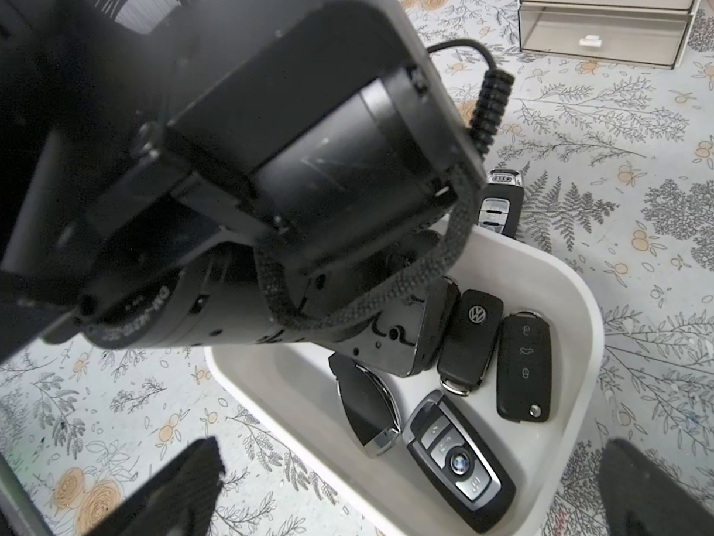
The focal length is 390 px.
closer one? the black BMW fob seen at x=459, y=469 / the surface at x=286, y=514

black BMW fob seen at x=459, y=469

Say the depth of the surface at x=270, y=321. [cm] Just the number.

14

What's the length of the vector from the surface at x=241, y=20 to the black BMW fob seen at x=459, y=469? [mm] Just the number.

240

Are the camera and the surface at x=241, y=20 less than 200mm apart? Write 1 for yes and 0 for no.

1

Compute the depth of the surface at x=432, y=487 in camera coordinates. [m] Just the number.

0.25

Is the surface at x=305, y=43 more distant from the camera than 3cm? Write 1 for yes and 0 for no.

1

